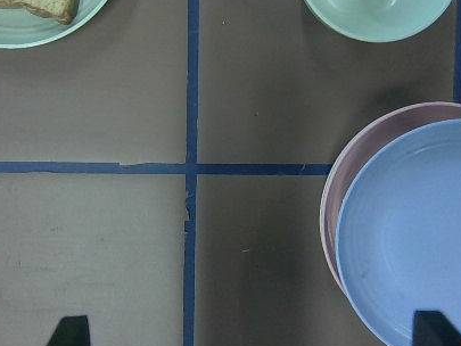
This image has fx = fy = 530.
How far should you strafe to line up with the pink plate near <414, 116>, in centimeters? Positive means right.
+17
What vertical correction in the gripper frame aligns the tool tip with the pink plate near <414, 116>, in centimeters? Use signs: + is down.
-4
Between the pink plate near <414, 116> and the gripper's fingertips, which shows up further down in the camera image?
the gripper's fingertips
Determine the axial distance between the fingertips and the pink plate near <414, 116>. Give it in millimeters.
300
